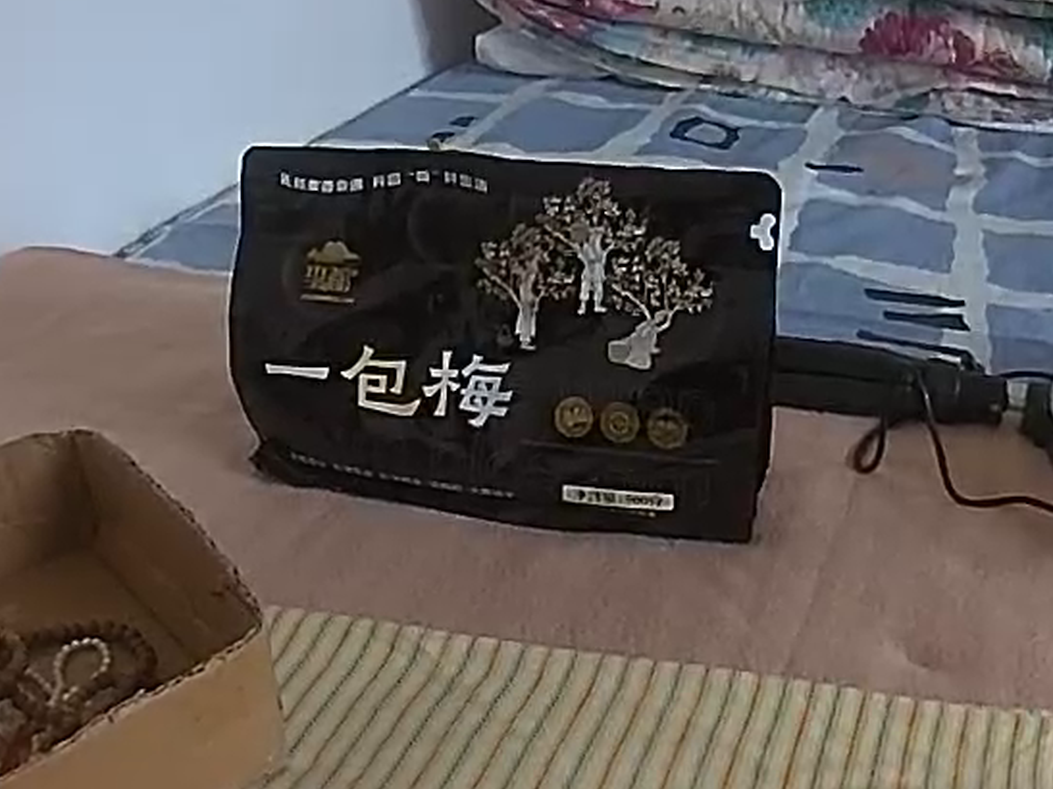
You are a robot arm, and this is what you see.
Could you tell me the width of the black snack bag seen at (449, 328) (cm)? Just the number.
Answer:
15.0
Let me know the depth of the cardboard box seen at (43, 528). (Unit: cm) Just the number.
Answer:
46.4
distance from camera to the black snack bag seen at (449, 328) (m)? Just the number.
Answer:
0.495
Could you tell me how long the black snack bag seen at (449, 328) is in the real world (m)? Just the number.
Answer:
0.233
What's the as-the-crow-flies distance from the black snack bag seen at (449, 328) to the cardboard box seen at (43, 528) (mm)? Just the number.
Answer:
189
